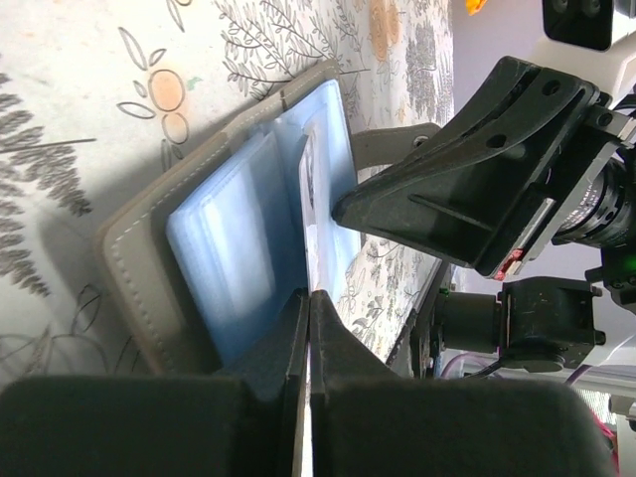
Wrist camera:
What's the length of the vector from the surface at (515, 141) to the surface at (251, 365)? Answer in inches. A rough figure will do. Close to 6 in.
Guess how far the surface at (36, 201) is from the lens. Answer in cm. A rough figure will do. That's 8 cm.
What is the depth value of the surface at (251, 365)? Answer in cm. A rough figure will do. Its depth is about 8 cm.
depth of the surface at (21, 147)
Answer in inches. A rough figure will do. Somewhere near 3 in.
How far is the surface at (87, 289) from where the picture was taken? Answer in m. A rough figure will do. 0.09 m from the camera.
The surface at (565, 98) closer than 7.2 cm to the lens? no
